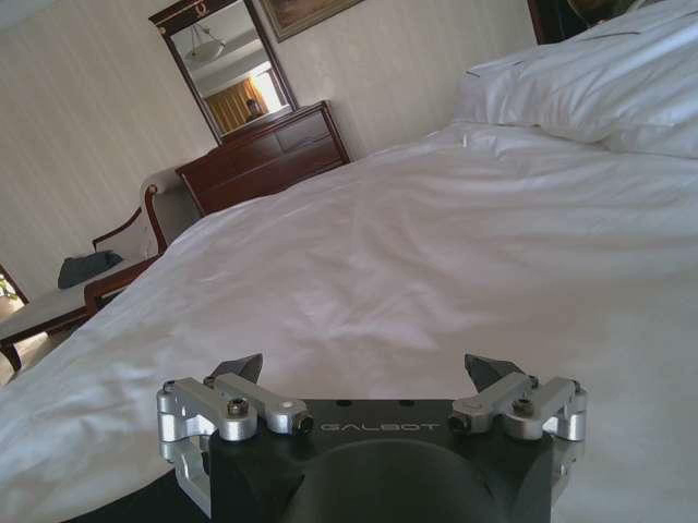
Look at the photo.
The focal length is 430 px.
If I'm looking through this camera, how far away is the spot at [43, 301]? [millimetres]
It's roughly 3386 millimetres from the lens.
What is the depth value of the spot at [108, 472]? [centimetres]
Roughly 38.1 centimetres.
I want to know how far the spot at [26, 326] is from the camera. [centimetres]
About 318.2 centimetres from the camera.
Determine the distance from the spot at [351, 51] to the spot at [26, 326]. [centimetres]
It comes to 315.7 centimetres.
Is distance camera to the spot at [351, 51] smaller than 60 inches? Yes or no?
no
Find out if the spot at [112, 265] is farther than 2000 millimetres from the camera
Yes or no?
yes
